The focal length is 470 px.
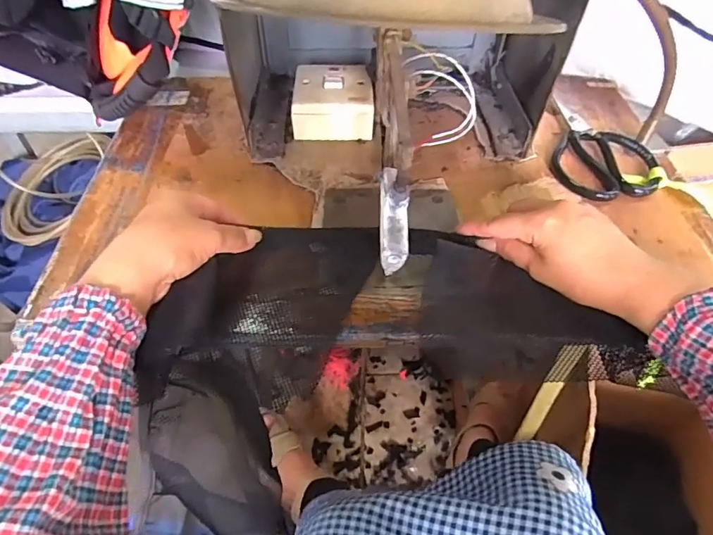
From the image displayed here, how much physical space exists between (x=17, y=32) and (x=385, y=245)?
1.786 ft

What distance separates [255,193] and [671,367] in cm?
37.6

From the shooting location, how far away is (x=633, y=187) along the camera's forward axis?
46.4 cm

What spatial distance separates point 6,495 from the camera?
8.29 inches

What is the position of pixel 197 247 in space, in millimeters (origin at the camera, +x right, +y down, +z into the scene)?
(-113, -14, 332)

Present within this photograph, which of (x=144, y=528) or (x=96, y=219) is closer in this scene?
(x=96, y=219)

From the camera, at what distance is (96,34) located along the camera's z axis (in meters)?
0.577

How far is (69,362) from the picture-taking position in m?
0.252

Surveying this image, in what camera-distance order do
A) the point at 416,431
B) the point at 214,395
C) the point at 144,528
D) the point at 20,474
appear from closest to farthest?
the point at 20,474 → the point at 214,395 → the point at 144,528 → the point at 416,431

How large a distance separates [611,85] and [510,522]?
0.538 m

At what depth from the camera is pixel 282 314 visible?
37.9cm

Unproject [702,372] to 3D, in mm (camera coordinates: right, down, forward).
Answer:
(213, 64, 288)

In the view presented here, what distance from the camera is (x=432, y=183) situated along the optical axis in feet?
1.569

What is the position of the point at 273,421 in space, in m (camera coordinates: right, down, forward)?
(-0.148, 0.275, 0.833)

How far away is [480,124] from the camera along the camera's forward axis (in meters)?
0.541

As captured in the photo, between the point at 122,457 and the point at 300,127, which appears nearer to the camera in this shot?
the point at 122,457

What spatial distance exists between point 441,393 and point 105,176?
906 mm

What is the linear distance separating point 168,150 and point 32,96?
0.989 feet

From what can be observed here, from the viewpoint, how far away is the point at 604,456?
0.913m

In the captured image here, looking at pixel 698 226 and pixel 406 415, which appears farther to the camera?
pixel 406 415

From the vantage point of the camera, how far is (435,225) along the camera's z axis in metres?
0.430

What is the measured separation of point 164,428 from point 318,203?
25.0 cm

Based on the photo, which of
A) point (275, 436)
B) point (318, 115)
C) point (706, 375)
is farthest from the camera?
point (275, 436)
